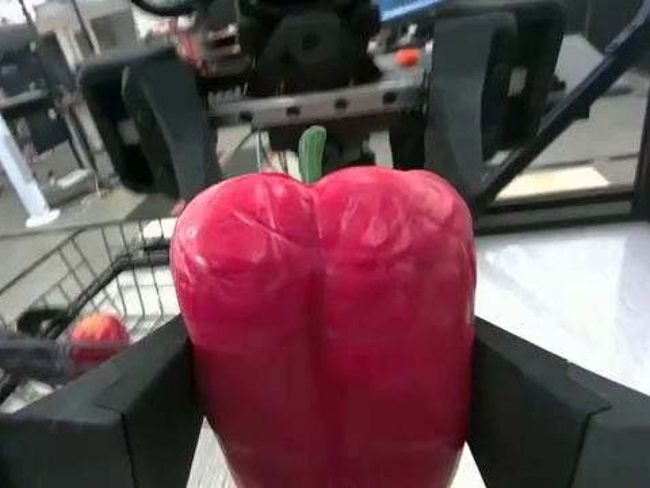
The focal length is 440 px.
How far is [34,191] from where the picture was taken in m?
3.232

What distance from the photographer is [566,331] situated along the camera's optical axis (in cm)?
40.2

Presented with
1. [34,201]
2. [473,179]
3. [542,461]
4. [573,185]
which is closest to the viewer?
[542,461]

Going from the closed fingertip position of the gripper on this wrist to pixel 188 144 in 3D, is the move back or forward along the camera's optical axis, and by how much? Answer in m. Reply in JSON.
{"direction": "forward", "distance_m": 0.040}

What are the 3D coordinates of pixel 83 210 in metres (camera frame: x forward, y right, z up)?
(3.311, -1.913, 0.262)

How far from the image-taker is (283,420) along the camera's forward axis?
0.085 metres

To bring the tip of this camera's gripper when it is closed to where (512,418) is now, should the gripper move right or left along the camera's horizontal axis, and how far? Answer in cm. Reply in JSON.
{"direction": "right", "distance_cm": 3.2}

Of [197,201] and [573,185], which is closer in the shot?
[197,201]

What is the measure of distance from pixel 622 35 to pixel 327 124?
1.364 ft

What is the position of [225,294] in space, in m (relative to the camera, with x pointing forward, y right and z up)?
(0.079, -0.018, -0.009)

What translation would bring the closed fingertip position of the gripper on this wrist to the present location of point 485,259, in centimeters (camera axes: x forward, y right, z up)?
(40.2, 17.9, 0.2)

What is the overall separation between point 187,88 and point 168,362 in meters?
0.116

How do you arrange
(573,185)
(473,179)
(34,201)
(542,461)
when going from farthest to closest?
1. (34,201)
2. (573,185)
3. (473,179)
4. (542,461)

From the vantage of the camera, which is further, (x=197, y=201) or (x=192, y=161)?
(x=192, y=161)

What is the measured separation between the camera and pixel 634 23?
17.25 inches

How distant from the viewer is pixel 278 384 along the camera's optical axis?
83 millimetres

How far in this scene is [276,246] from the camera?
80mm

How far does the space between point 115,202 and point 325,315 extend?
365.5 centimetres

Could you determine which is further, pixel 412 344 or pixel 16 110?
pixel 16 110

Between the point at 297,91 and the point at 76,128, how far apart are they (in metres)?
4.144

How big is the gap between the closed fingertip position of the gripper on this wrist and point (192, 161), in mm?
76

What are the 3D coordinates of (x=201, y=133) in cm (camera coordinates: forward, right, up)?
(15.2, -4.4, 3.9)

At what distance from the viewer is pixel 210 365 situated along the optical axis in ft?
0.273

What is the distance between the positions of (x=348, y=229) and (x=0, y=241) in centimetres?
392.6

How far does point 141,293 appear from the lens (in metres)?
0.585

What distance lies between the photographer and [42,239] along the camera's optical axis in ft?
9.903

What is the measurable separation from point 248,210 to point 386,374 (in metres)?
0.040
